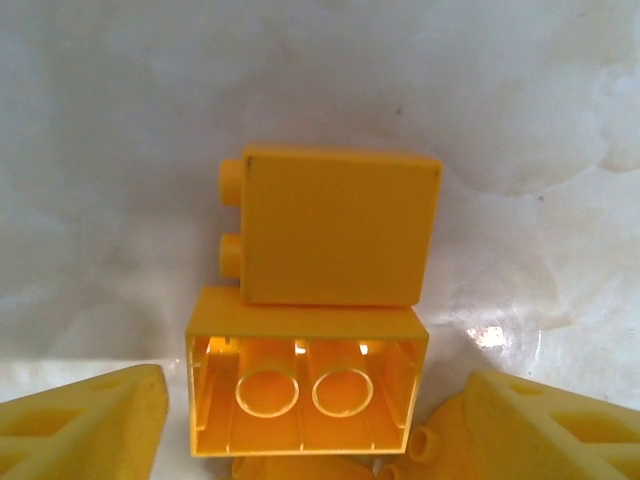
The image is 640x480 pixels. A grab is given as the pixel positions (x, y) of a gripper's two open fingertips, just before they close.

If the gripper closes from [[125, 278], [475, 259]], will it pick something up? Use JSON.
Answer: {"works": true}

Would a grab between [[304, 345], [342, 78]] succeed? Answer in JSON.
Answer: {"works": false, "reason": "finger_hits_object"}

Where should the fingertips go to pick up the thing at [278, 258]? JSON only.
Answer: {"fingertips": [[147, 282], [446, 291]]}

